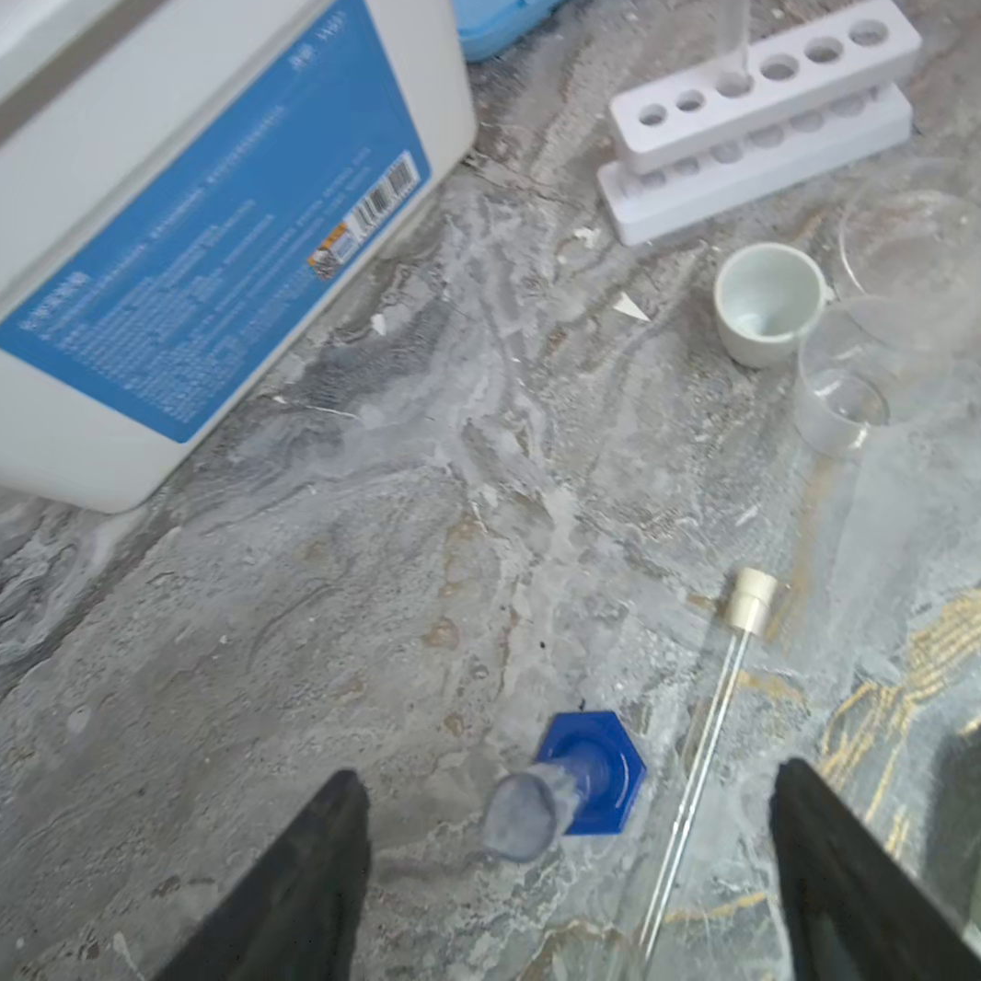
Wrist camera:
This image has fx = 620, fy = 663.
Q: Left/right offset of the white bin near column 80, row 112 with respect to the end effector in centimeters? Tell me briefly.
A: Roughly 14.7cm to the left.
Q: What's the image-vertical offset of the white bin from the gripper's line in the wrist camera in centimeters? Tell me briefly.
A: Just 8.8cm up.
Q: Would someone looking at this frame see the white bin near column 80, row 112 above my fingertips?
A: Yes.
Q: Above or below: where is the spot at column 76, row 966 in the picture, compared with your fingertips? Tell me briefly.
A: The spot at column 76, row 966 appears below the fingertips in the picture.
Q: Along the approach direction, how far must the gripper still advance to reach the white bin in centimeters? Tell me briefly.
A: Roughly 15.3cm ahead of the tips.
